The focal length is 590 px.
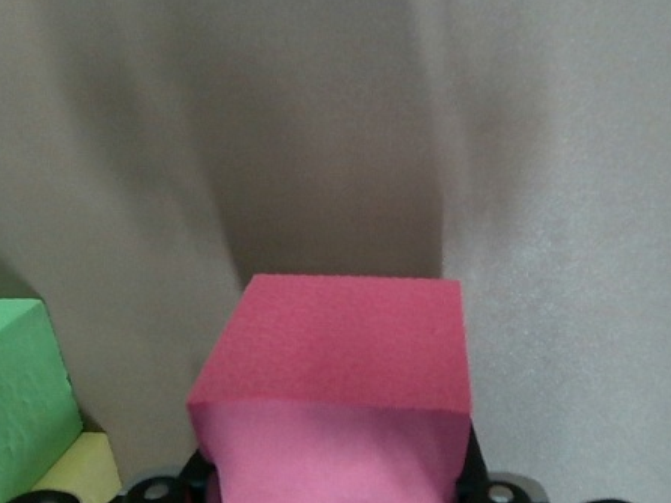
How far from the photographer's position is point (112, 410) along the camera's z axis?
240mm

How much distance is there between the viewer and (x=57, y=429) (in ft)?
0.76

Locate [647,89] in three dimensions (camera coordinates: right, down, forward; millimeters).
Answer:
(88, -46, 156)

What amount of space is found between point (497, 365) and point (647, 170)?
81 millimetres

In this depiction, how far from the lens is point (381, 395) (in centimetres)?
11.9

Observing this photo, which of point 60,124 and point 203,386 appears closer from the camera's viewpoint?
point 203,386

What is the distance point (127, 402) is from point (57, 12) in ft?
0.47

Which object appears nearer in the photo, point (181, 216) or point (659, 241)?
point (659, 241)

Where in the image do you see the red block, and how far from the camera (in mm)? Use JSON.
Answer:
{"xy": [334, 449], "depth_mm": 122}

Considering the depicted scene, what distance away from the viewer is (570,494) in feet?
0.71

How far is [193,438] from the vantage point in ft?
0.79

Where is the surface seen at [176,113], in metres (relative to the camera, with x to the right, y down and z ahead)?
(-0.049, -0.043, 0.184)

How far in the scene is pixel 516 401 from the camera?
0.20m

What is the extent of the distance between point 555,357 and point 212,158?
0.433ft

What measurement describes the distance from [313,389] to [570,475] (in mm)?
142

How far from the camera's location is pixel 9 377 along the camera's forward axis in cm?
21.1

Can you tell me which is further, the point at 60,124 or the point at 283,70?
the point at 60,124

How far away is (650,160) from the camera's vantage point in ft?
0.54
